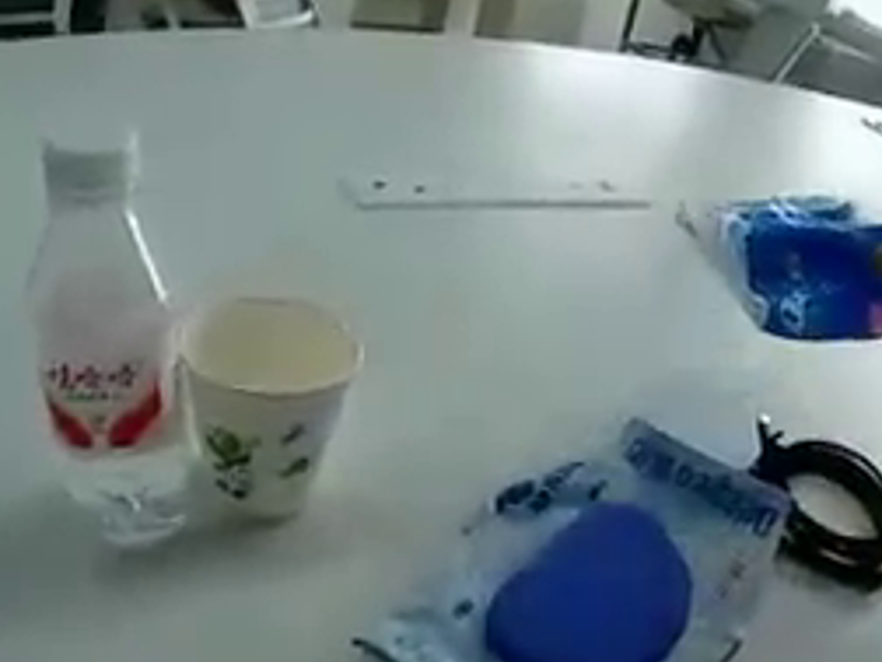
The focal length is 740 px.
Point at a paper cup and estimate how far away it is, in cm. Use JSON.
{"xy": [267, 359], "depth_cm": 31.4}
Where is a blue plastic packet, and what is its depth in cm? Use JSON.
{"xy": [796, 260], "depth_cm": 38.0}
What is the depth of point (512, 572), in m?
0.312
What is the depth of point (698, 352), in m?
0.495
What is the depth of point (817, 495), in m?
0.399
